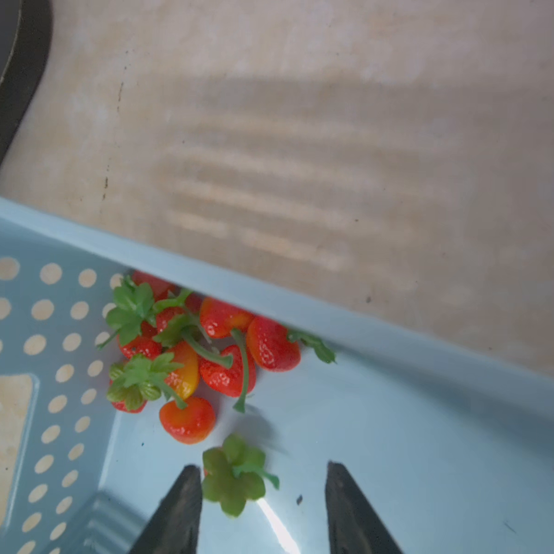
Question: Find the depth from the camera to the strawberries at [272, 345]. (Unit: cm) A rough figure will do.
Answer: 13 centimeters

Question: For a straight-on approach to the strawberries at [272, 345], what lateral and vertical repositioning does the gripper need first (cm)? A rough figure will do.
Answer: Right by 0 centimeters, up by 1 centimeter

